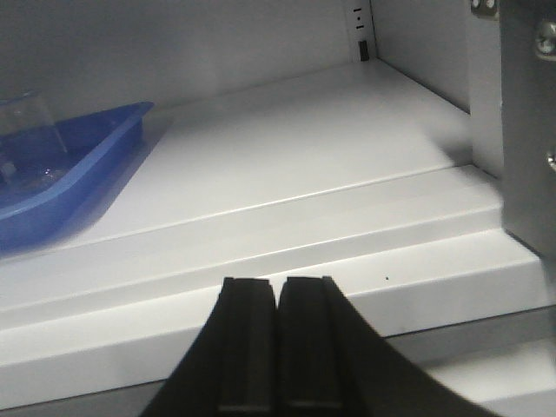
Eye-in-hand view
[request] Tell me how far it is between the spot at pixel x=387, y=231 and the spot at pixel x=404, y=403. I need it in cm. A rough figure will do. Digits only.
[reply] 12
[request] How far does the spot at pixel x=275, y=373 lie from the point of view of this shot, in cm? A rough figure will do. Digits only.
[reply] 8
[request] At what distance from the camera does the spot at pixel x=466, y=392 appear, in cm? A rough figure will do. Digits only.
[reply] 22
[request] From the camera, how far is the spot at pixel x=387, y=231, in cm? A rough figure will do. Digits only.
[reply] 18
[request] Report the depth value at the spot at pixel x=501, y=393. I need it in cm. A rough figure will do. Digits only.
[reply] 21
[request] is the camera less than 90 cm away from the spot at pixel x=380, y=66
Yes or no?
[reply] yes
